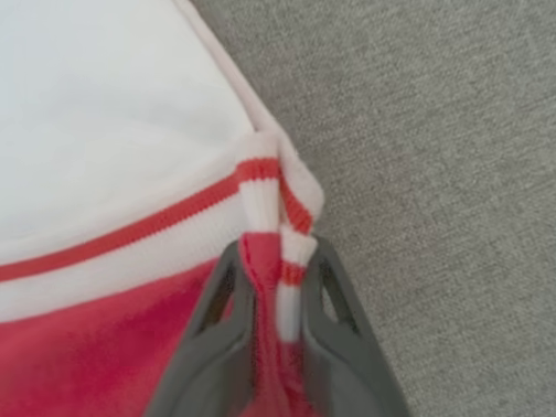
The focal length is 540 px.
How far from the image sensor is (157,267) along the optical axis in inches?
5.08

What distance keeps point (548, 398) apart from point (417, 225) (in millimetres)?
51

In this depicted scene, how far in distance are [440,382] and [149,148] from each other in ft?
0.296

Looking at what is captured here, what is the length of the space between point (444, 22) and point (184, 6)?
0.211ft

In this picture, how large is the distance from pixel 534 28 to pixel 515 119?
2.3 cm

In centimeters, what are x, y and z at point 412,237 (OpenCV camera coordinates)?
(3.2, 0.7, 12.7)

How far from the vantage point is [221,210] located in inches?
5.01

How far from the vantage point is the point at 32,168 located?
0.139 m

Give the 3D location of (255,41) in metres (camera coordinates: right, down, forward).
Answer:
(-0.005, -0.041, 0.137)

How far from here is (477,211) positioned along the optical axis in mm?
126

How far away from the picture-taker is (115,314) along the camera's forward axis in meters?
0.131

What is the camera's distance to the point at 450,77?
0.428ft

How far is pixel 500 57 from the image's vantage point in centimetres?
13.0

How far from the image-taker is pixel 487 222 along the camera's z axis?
0.413 feet

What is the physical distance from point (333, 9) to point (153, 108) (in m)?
0.051

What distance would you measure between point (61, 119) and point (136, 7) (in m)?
0.035

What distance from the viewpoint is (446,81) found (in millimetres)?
131

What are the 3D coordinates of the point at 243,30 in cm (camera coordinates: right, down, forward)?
(-0.8, -4.4, 13.7)
